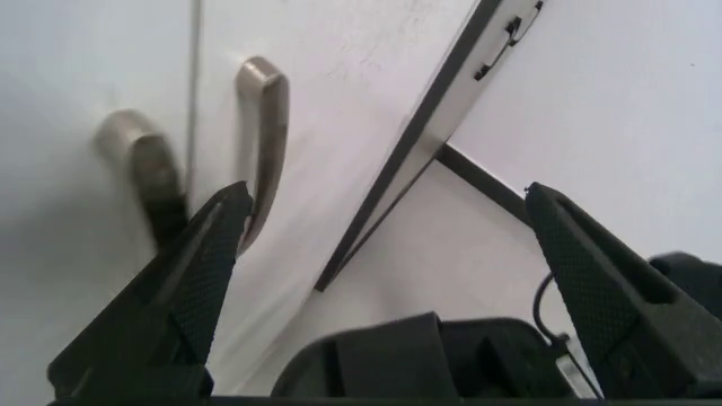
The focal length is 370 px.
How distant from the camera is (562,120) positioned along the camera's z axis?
1.169m

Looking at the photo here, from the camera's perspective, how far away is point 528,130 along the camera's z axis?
1.225 m

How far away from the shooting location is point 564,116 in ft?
3.813
